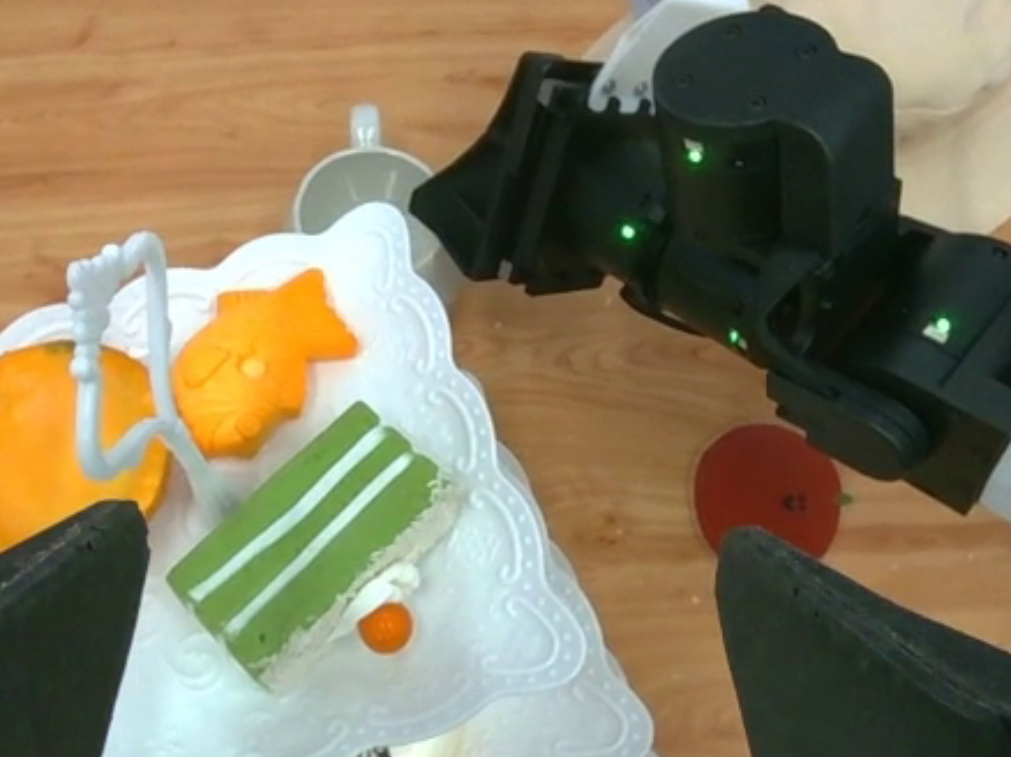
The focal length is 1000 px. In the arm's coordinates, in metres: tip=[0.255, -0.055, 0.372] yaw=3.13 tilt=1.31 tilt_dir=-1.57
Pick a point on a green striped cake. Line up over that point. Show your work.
Green striped cake: at (352, 511)
Going straight down, the gripper lands at: (444, 675)
Error right in the image ≈ -0.022 m
Error up in the image ≈ 0.036 m
Image right, in the arm's axes = (cos(yaw), sin(yaw)) = (cos(3.13), sin(3.13)) = (-1.000, 0.012)
Image up, in the arm's axes = (-sin(yaw), cos(yaw)) = (-0.012, -1.000)
Move = error right · image right + error up · image up = -0.022 · (-1.000, 0.012) + 0.036 · (-0.012, -1.000) = (0.022, -0.036) m
Target = tip + move = (0.255, -0.055) + (0.022, -0.036) = (0.277, -0.091) m
Distance to move = √(0.022² + (-0.036)²) = 0.042 m
Lined up before moving (within 0.02 m)? 0.042 ≥ 0.02, so no
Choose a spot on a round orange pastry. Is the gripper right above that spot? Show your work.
Round orange pastry: at (10, 485)
Going straight down, the gripper lands at: (444, 675)
Error right in the image ≈ -0.108 m
Error up in the image ≈ 0.042 m
Image right, in the arm's axes = (cos(yaw), sin(yaw)) = (cos(3.13), sin(3.13)) = (-1.000, 0.012)
Image up, in the arm's axes = (-sin(yaw), cos(yaw)) = (-0.012, -1.000)
Move = error right · image right + error up · image up = -0.108 · (-1.000, 0.012) + 0.042 · (-0.012, -1.000) = (0.107, -0.043) m
Target = tip + move = (0.255, -0.055) + (0.107, -0.043) = (0.362, -0.098) m
Distance to move = √(0.107² + (-0.043)²) = 0.115 m
Lined up (within 0.02 m)? 0.115 ≥ 0.02, so no
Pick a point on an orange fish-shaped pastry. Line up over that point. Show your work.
Orange fish-shaped pastry: at (275, 331)
Going straight down, the gripper lands at: (444, 675)
Error right in the image ≈ -0.046 m
Error up in the image ≈ 0.088 m
Image right, in the arm's axes = (cos(yaw), sin(yaw)) = (cos(3.13), sin(3.13)) = (-1.000, 0.012)
Image up, in the arm's axes = (-sin(yaw), cos(yaw)) = (-0.012, -1.000)
Move = error right · image right + error up · image up = -0.046 · (-1.000, 0.012) + 0.088 · (-0.012, -1.000) = (0.045, -0.089) m
Target = tip + move = (0.255, -0.055) + (0.045, -0.089) = (0.300, -0.144) m
Distance to move = √(0.045² + (-0.089)²) = 0.100 m
Lined up before moving (within 0.02 m)? 0.100 ≥ 0.02, so no
